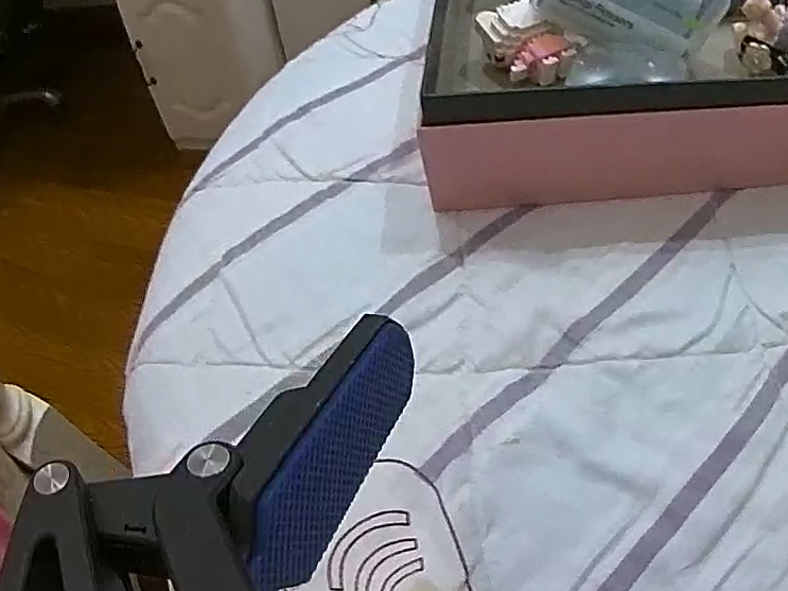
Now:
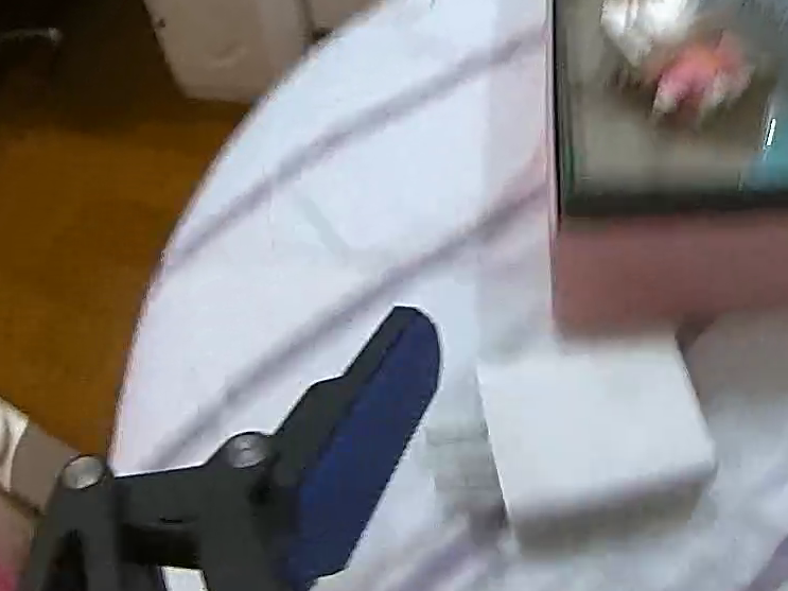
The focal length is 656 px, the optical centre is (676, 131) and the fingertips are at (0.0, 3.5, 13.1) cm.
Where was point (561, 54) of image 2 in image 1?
[441, 37]
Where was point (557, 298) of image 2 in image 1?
[429, 183]
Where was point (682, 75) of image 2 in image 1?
[529, 53]
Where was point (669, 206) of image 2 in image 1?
[480, 107]
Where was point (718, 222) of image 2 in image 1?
[526, 121]
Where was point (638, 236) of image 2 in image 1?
[473, 132]
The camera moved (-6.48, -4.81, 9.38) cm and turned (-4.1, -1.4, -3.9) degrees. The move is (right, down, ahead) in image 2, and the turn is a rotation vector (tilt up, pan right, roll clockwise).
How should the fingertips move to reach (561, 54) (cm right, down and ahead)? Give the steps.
Match in image 1: (441, 37)
Lens distortion: too large to triangulate
Depth ≈ 17.2 cm
Right of the camera = (x - centre x) · depth / focal length = (561 - 676) · 17.2 / 656 = -3.0 cm
Down from the camera = (y - centre y) · depth / focal length = (54 - 131) · 17.2 / 656 = -2.0 cm
From the fingertips = (right, down, depth) - fingertips = (-3.0, -2.0, 17.2) - (0.0, 3.5, 13.1) = (-3.0, -5.5, 4.1) cm
If I closed now, would that point be between the fingertips? no
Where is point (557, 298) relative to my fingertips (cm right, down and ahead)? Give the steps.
Match in image 1: (429, 183)
Lens distortion: small
With the camera's turn undone = (429, 183) rotated by (4.1, 1.4, 3.9) degrees = (446, 120)
Shift in y = 120 - 298 = -178 px
Pixels from centre = 120 - 131 = -11 px
Depth = (focal length · move down - pixels from centre · move ahead) / shift = (656 · (-4.81) - (-11) · 9.38) / (-178) = (-3155.36 - (-103.18)) / (-178) = -3052.18 / (-178) = 17.1 cm
Right of the camera = (x - centre x) · depth / focal length = (557 - 676) · 17.1 / 656 = -3.1 cm
Down from the camera = (y - centre y) · depth / focal length = (298 - 131) · 17.1 / 656 = 4.4 cm
From the fingertips = (right, down, depth) - fingertips = (-3.1, 4.4, 17.1) - (0.0, 3.5, 13.1) = (-3.1, 0.9, 4.0) cm
If I closed now, would that point be between the fingertips? no
